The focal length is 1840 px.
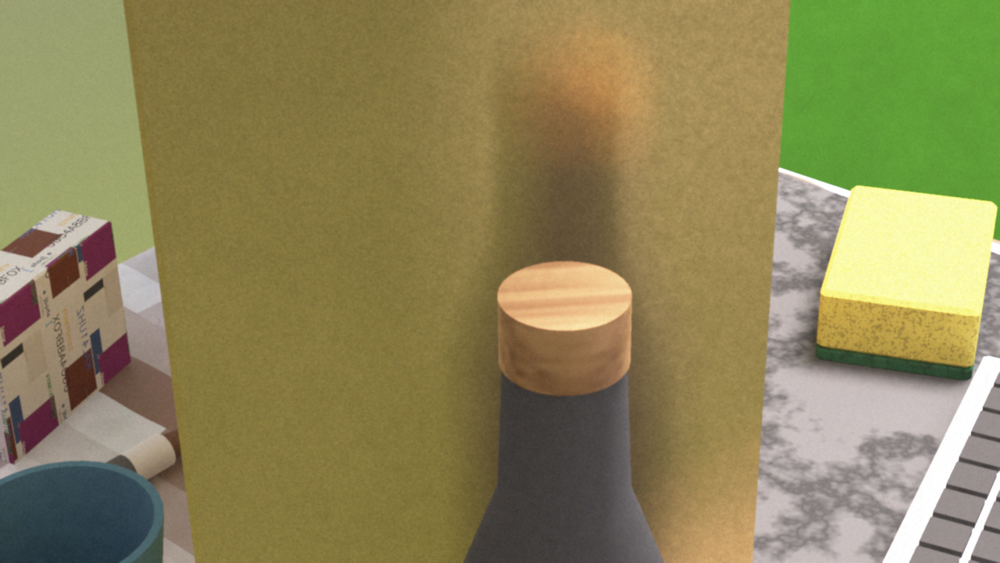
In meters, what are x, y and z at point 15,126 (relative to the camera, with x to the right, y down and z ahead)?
(-0.653, -0.209, 2.474)

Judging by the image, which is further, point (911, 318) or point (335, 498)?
point (911, 318)

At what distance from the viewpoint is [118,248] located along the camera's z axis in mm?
2181

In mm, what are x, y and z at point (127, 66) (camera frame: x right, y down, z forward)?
(-535, -308, 2639)

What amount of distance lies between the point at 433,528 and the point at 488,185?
0.363 ft

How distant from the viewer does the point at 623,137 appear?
1.488 feet

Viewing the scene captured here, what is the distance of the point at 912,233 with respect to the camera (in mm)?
828

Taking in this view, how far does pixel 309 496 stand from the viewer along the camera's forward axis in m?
0.52

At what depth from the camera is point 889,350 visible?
790 millimetres

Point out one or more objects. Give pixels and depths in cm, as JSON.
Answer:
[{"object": "sponge", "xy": [907, 283], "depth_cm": 79.0}]

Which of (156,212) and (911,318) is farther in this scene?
(911,318)

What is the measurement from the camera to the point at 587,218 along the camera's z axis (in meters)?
0.47

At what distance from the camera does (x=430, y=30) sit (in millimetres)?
442

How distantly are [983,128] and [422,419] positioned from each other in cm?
74.6

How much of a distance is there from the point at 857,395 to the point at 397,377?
1.111 ft

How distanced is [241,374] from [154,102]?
0.268ft

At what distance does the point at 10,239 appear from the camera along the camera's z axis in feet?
7.23
